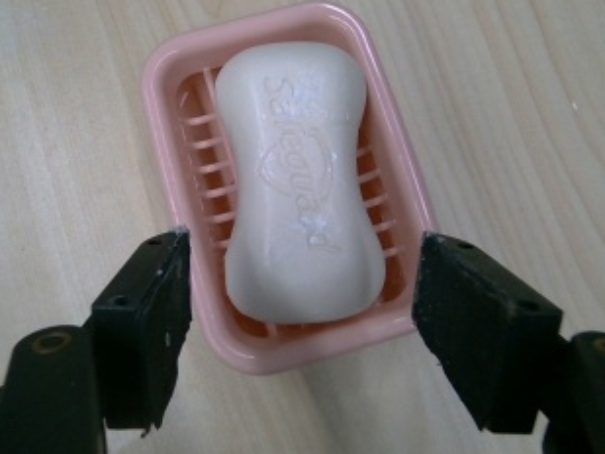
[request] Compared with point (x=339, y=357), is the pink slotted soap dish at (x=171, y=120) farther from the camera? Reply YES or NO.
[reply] NO
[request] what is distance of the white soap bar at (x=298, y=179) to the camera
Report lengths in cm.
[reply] Depth: 12.9 centimetres.
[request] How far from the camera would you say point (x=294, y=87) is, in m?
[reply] 0.134 metres, roughly.
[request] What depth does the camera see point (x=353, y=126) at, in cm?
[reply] Estimated at 13.8 centimetres.
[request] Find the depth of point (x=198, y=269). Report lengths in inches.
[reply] It's 5.4 inches away.
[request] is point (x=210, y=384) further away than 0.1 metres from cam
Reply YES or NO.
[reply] YES
